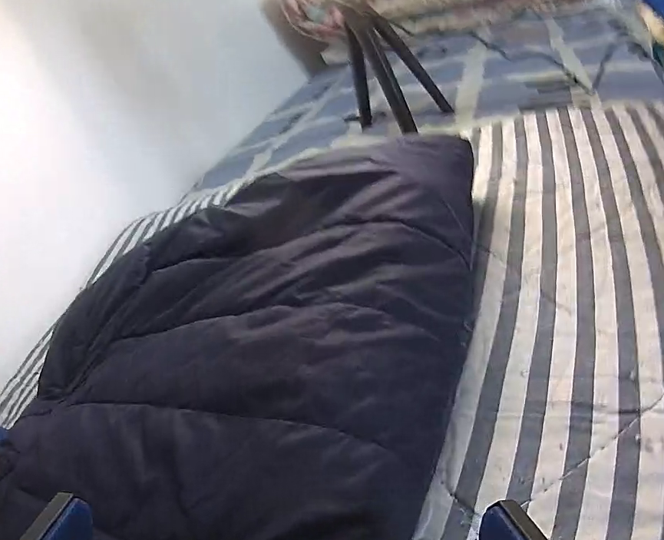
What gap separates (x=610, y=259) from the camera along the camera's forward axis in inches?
8.98

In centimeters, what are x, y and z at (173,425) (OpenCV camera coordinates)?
(-6.5, 6.2, 17.8)

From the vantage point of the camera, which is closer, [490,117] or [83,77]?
[490,117]

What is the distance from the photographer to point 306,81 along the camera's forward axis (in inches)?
44.27

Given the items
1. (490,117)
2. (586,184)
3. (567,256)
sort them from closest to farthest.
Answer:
(567,256) < (586,184) < (490,117)

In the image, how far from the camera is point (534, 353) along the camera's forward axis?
0.203m

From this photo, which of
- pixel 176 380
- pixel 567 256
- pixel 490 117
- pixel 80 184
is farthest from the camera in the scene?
pixel 80 184

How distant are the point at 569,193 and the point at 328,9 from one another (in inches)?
35.09

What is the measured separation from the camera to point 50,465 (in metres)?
0.189

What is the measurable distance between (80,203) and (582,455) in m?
0.694

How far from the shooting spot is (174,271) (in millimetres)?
267

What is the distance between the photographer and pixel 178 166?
79.8cm

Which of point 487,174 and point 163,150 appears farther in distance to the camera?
point 163,150

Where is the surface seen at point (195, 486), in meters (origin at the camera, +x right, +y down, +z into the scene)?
(-0.049, 0.078, 0.153)

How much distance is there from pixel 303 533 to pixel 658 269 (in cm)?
21.6

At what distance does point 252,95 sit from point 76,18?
42.7cm

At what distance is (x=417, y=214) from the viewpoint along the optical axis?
247 mm

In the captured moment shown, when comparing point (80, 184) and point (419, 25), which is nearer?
point (80, 184)

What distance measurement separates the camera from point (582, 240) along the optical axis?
24.9cm

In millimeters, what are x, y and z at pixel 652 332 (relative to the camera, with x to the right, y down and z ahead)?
(149, 21, 180)

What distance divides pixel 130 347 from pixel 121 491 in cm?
9.3

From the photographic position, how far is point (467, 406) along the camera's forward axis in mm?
196

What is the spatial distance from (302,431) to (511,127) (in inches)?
13.94
